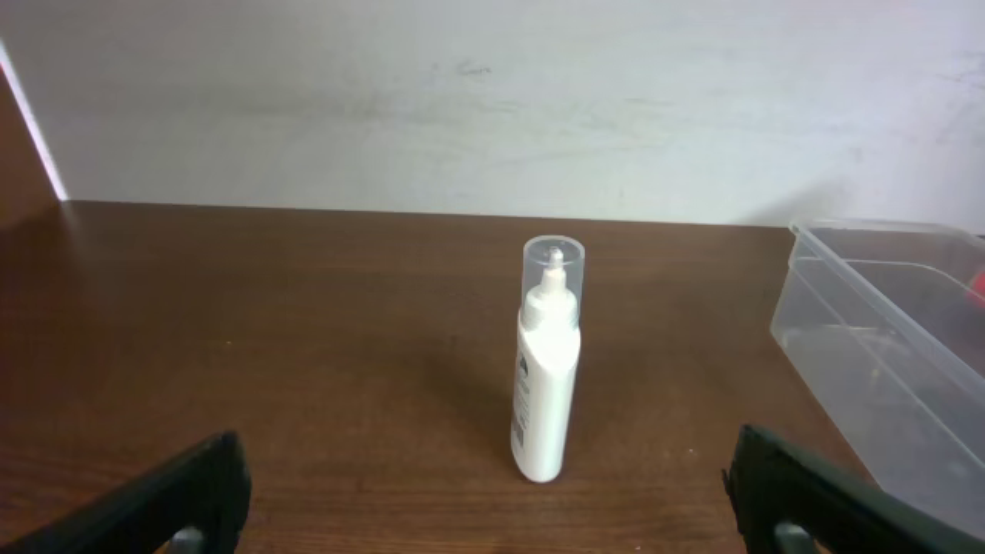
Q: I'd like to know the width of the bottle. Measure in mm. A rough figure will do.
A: 30 mm
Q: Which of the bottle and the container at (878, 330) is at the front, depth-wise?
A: the bottle
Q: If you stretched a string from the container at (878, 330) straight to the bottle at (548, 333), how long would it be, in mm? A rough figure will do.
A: 204 mm
